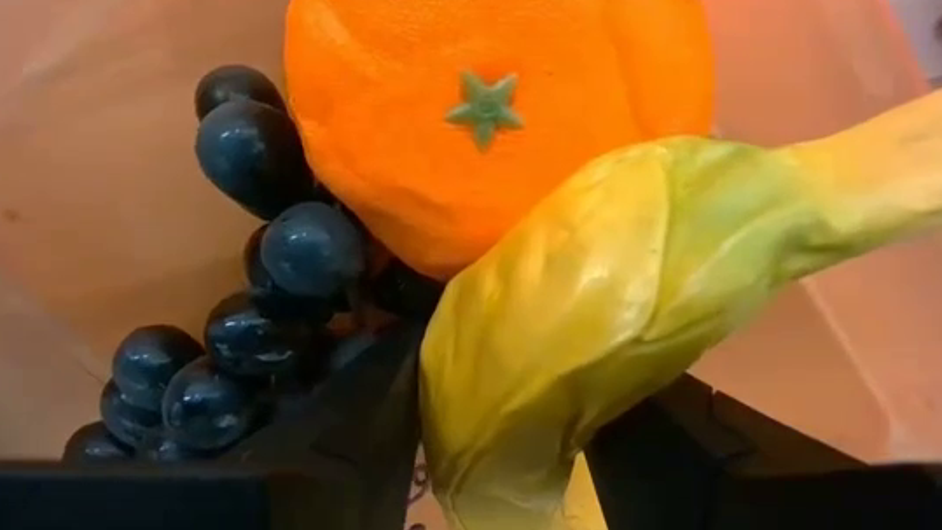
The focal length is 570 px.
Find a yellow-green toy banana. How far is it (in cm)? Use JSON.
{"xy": [617, 299], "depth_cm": 6.4}
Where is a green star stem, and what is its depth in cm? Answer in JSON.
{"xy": [484, 105], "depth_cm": 7.9}
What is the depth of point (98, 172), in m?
0.140
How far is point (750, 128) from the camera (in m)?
0.134
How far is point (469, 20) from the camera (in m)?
0.076
